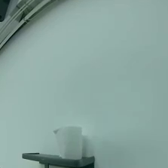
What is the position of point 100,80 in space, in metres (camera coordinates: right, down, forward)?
(0.063, -0.016, 0.442)

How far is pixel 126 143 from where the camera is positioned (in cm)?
28.7

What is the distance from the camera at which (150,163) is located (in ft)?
0.743

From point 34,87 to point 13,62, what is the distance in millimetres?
659

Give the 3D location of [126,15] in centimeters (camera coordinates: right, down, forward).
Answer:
(20.5, -36.3, 54.6)

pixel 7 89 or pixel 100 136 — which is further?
pixel 7 89

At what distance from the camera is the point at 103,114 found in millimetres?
372

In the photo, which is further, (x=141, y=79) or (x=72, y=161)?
(x=141, y=79)

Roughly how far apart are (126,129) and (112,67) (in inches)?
9.57

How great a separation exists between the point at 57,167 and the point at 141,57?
0.537 metres

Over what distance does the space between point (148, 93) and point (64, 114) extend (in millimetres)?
335

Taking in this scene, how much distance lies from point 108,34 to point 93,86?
271 mm

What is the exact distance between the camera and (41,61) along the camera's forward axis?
2.484 ft

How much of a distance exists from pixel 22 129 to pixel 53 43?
1.895 feet

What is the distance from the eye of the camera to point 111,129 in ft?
1.091

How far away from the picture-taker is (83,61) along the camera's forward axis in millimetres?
540

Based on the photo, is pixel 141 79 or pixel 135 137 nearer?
pixel 135 137

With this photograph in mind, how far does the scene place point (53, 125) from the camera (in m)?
0.469

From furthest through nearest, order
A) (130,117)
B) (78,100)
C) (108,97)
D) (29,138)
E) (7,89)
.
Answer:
(7,89), (29,138), (78,100), (108,97), (130,117)

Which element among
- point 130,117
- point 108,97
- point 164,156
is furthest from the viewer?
point 108,97

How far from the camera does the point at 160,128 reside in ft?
0.846

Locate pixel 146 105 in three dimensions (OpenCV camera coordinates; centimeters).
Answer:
(19.0, 5.8, 30.9)

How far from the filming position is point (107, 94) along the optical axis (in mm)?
398
